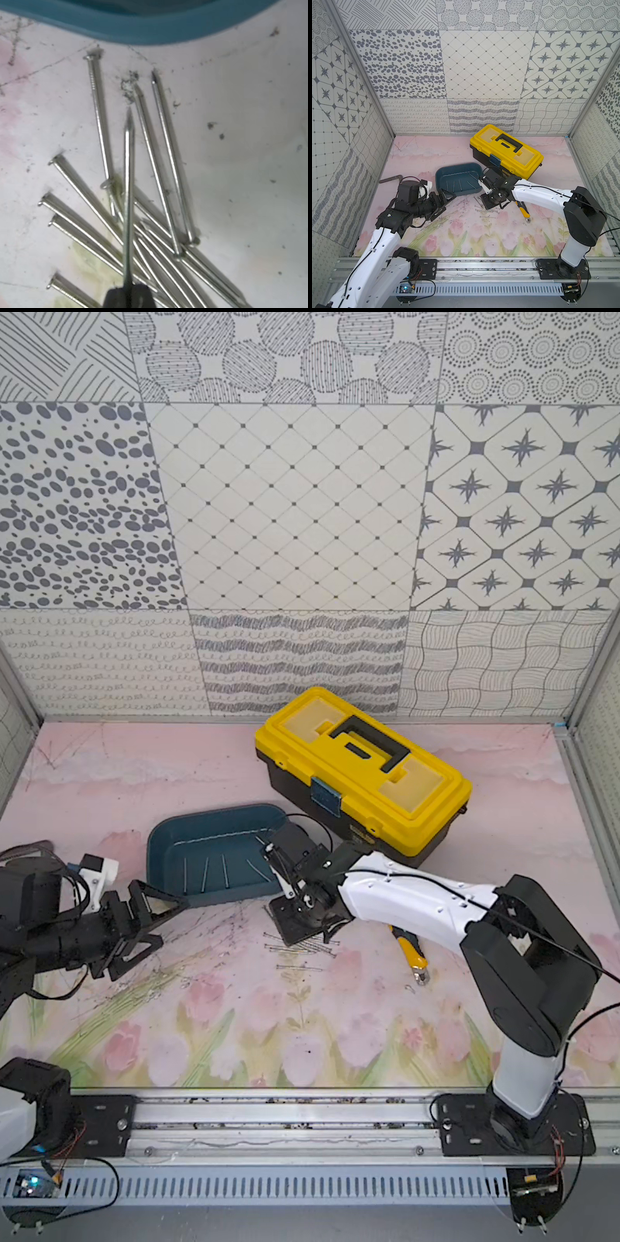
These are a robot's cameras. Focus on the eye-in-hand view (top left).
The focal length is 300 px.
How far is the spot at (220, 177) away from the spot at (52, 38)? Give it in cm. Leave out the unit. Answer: 9.6
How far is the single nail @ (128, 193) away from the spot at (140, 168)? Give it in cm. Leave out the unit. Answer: 1.3
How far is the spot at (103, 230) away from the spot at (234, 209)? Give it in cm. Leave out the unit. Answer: 6.2
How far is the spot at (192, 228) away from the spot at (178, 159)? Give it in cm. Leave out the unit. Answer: 3.1
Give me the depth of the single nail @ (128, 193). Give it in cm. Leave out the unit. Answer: 14.3
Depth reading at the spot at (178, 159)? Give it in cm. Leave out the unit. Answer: 13.9
